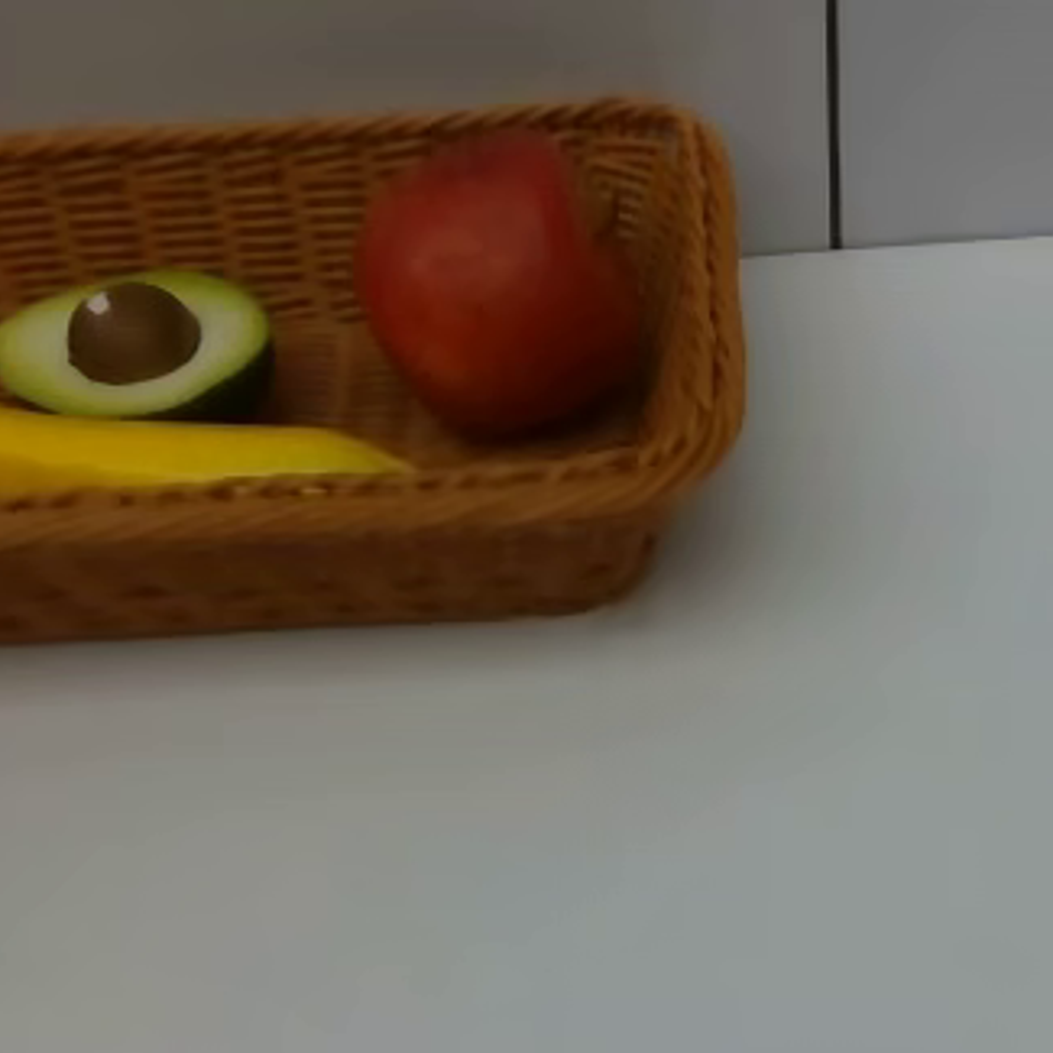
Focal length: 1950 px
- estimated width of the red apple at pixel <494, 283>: 2.7 inches
